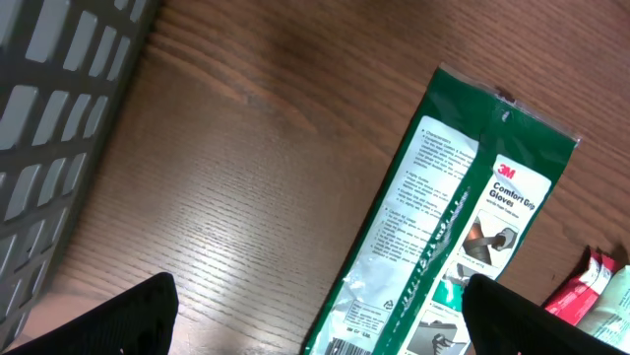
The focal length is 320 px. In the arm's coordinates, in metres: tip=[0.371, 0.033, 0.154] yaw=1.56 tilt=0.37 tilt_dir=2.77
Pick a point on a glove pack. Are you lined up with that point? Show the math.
Glove pack: at (463, 237)
Spot straight below the gripper: (288, 198)
Error right in the picture ~ 0.140 m
Error up in the picture ~ -0.029 m
Picture right, in the arm's axes = (cos(yaw), sin(yaw)) = (cos(1.56), sin(1.56)) = (0.011, 1.000)
Picture up, in the arm's axes = (-sin(yaw), cos(yaw)) = (-1.000, 0.011)
Move = error right * picture right + error up * picture up = 0.140 * (0.011, 1.000) + (-0.029) * (-1.000, 0.011) = (0.031, 0.140) m
New position = tip + move = (0.371, 0.033) + (0.031, 0.140) = (0.402, 0.173) m
Distance to move = sqrt(0.031**2 + 0.140**2) = 0.143 m
Lined up (within 0.02 m)? 0.143 >= 0.02, so no
